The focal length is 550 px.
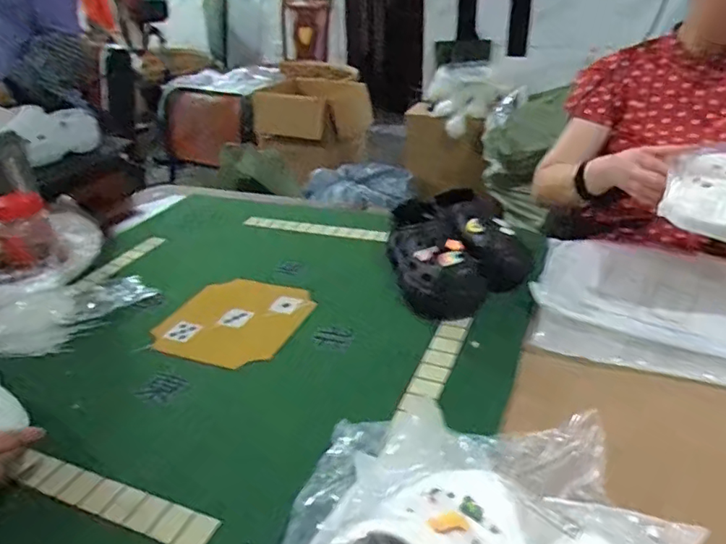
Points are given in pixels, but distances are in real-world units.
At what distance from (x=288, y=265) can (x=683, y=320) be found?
2.056ft

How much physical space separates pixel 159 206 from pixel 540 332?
891 millimetres

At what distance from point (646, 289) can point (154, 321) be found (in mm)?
764

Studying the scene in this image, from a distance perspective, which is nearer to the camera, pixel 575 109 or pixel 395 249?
pixel 395 249

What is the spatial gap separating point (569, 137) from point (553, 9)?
1.399 meters

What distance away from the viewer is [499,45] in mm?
2275

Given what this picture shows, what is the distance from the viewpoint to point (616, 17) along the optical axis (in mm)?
2162

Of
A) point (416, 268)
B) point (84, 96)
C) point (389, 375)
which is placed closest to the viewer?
point (416, 268)

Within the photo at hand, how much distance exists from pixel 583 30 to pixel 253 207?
172.3cm

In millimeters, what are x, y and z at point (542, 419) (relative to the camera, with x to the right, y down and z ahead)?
(207, 170, 633)

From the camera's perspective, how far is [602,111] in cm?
107.6

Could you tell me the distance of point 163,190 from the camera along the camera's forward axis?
1.242 m

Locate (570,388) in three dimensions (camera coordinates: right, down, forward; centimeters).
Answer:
(24.5, 13.7, 64.9)

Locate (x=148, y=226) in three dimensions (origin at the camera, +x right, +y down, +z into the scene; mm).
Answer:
(-425, -91, 1090)

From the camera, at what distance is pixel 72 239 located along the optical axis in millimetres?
1068

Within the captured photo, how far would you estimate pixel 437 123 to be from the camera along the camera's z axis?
218.1cm

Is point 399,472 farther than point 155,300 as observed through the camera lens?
No

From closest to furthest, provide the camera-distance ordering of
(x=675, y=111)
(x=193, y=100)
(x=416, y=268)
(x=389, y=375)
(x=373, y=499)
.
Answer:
(x=373, y=499) → (x=416, y=268) → (x=389, y=375) → (x=675, y=111) → (x=193, y=100)

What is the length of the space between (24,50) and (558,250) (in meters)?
1.133

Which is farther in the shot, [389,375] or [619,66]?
[619,66]

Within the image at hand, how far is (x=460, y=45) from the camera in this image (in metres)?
2.289

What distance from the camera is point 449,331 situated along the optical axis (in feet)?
2.542

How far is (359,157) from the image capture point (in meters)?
2.745
